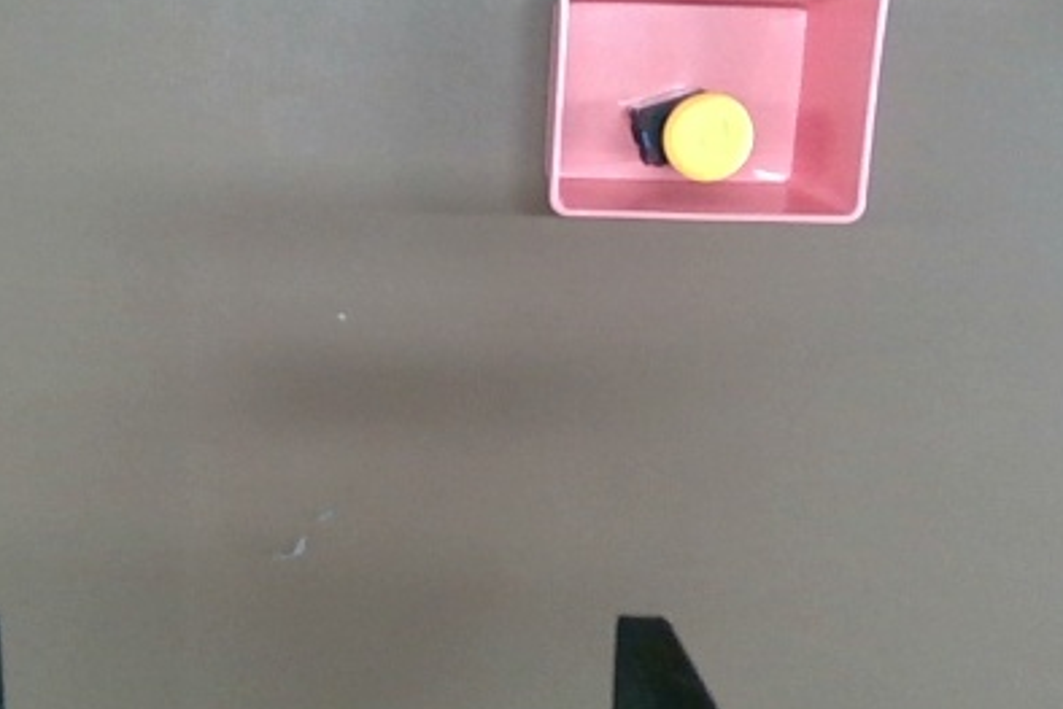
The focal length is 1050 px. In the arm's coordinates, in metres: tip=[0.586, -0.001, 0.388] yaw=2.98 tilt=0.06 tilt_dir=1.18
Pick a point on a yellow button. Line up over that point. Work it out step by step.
Yellow button: pixel (708, 136)
Where the gripper would land: (368, 249)
Offset right in the image ≈ 0.150 m
Offset up in the image ≈ 0.062 m
Image right, in the arm's axes = (cos(yaw), sin(yaw)) = (cos(2.98), sin(2.98)) = (-0.987, 0.161)
Image up, in the arm's axes = (-sin(yaw), cos(yaw)) = (-0.161, -0.987)
Move = offset right × image right + offset up × image up = 0.150 × (-0.987, 0.161) + 0.062 × (-0.161, -0.987) = (-0.158, -0.037) m
Target = tip + move = (0.586, -0.001) + (-0.158, -0.037) = (0.428, -0.038) m
Length of the move = √((-0.158)² + (-0.037)²) = 0.162 m
Lined up before moving (within 0.02 m)? 0.162 ≥ 0.02, so no
